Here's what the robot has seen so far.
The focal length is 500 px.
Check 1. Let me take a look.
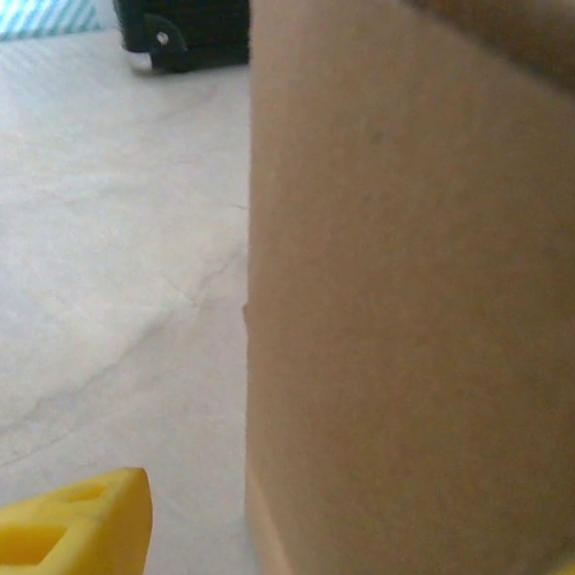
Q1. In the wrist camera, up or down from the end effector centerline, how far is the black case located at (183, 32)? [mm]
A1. According to the wrist camera, the black case located at (183, 32) sits relative to the claw's center line at 92 millimetres up.

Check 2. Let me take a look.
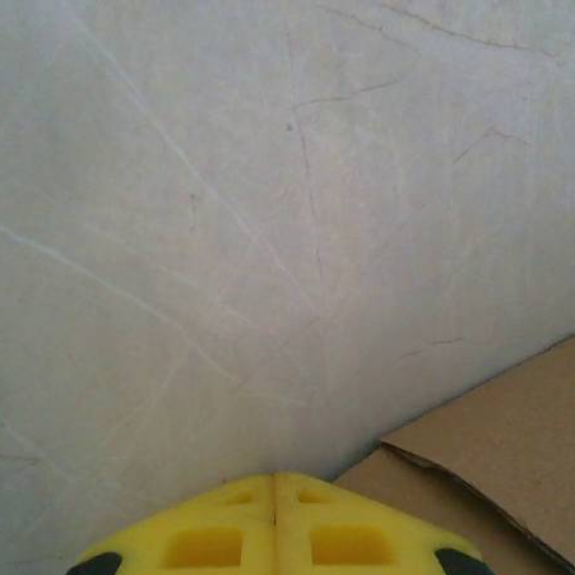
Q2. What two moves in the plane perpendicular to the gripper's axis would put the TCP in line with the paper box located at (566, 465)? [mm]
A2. The end effector points straight at the paper box located at (566, 465) after shifting 49 millimetres right and 12 millimetres up.

